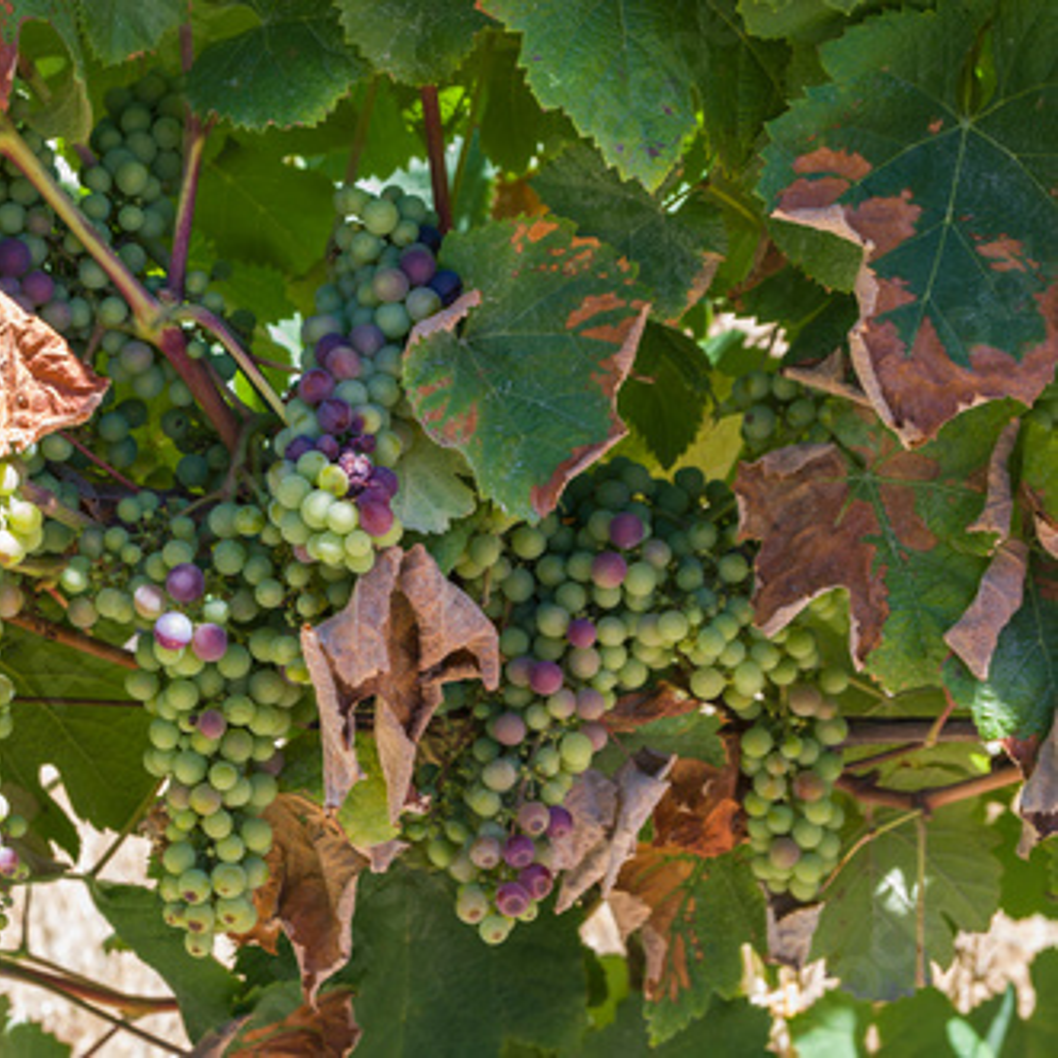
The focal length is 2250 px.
Q: From this vantage point, how far off is the grape bunch near (356,381)?
A: I'd estimate 83.4 centimeters.
Q: How much distance lies between the grape bunch near (356,381) and point (151,506), point to point?
A: approx 9.4 centimeters
Q: How far is point (1021,509) away from point (452,743)?
A: Roughly 24.4 centimeters in a straight line.
